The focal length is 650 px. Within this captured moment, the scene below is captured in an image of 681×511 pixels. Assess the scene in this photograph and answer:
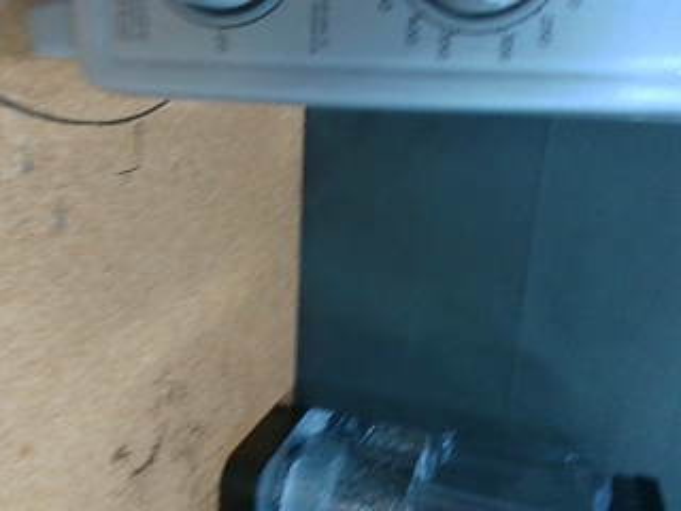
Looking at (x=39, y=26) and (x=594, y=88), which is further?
(x=39, y=26)

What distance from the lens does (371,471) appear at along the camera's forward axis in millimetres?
501

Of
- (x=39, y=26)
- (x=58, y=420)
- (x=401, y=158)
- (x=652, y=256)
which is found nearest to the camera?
(x=39, y=26)

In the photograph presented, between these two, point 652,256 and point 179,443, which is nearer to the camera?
point 179,443

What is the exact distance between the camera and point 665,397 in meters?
0.501

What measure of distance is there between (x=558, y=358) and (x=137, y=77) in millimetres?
431

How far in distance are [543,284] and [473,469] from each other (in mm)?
167

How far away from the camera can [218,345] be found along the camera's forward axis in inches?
17.38

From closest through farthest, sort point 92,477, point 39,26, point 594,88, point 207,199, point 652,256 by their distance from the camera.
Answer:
point 594,88
point 39,26
point 92,477
point 207,199
point 652,256

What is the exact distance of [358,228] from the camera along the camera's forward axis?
544mm

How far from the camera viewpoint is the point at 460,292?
0.529 meters

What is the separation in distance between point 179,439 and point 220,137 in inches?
7.46

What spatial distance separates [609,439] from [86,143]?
1.463ft

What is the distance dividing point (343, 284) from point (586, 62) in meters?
0.420

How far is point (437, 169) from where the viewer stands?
1.671 ft

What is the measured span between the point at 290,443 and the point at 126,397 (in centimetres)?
19.5

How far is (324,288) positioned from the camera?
0.570 metres

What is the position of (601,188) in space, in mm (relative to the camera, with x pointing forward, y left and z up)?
(473, -181, 46)

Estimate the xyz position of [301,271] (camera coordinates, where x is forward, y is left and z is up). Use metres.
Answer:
(0.573, 0.044, -0.017)

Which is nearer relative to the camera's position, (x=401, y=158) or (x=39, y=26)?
(x=39, y=26)

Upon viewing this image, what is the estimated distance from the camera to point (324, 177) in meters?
0.543

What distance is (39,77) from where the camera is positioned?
0.852 ft

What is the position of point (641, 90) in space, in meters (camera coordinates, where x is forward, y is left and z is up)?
(0.154, -0.068, 0.038)
